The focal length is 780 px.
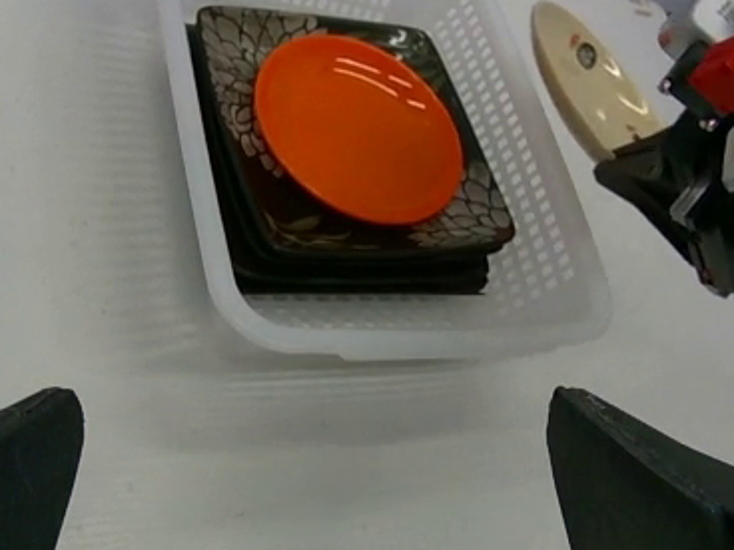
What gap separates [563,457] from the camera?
0.458 feet

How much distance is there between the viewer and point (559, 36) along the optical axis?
1.567ft

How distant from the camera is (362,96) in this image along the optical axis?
1.730 ft

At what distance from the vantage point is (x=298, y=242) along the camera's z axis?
1.467ft

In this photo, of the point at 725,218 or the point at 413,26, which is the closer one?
the point at 725,218

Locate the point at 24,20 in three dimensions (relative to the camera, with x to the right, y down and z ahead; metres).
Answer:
(-0.223, -0.165, 0.507)

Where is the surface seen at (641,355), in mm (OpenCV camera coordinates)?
(221, 66, 631)

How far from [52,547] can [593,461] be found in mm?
93

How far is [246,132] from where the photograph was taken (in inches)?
18.81

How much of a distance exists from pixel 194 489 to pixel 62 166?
0.210 metres

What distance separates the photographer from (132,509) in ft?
1.274

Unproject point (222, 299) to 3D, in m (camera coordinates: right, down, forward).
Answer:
(-0.066, 0.012, 0.356)

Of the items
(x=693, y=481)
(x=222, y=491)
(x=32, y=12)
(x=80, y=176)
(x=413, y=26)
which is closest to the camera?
(x=693, y=481)

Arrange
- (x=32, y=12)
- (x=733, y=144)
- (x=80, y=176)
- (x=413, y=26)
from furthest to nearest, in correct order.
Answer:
(x=413, y=26) > (x=32, y=12) > (x=80, y=176) > (x=733, y=144)

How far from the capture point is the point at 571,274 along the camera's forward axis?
1.632 feet

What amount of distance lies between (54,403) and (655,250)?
65.8 cm

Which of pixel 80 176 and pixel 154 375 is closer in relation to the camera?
pixel 154 375

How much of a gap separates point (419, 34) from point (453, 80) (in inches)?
1.66

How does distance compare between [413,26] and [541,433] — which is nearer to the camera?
[541,433]

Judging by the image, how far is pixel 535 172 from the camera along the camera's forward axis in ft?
1.744

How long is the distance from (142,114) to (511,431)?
0.325 m

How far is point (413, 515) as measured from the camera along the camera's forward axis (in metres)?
0.462

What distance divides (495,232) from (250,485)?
0.227m
